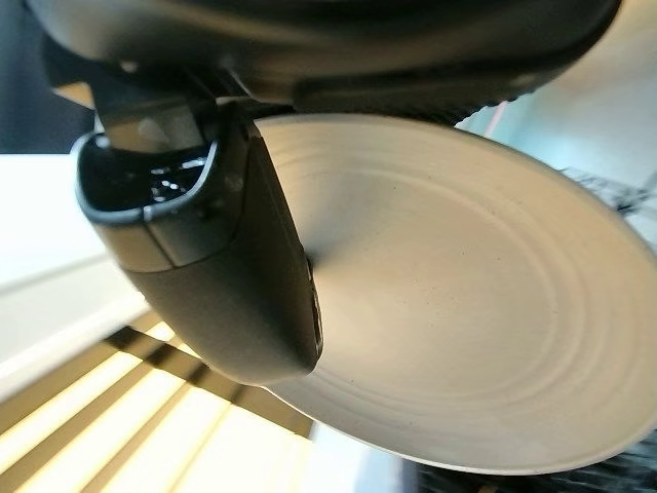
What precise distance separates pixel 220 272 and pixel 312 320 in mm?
35

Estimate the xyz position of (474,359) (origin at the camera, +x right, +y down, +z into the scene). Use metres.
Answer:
(0.070, 0.049, 0.147)

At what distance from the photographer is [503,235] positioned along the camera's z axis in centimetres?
10.1

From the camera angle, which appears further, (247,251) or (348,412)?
(348,412)

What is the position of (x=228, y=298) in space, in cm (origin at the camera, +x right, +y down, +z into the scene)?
(-2.0, 0.8, 6.1)

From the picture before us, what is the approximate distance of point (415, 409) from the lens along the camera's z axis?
18.6 cm

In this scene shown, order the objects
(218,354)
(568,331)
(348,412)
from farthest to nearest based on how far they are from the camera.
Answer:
(348,412), (568,331), (218,354)

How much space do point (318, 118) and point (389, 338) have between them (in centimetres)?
11.4

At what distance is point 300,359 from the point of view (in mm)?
80

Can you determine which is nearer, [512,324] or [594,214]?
[594,214]

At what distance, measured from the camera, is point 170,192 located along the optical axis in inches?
1.89

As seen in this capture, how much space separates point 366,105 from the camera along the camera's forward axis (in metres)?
0.058

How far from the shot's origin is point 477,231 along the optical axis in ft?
0.340

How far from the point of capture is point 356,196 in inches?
4.33

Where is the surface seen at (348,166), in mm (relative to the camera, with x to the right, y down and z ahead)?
(7, -30, 102)

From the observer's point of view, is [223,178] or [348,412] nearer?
[223,178]

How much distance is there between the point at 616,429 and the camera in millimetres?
125

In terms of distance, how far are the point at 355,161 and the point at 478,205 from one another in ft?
0.133

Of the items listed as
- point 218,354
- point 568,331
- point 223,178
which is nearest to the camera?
point 223,178

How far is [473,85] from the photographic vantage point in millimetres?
50

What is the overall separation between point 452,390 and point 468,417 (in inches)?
0.89

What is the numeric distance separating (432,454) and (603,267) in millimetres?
157

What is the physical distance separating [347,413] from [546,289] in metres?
0.148
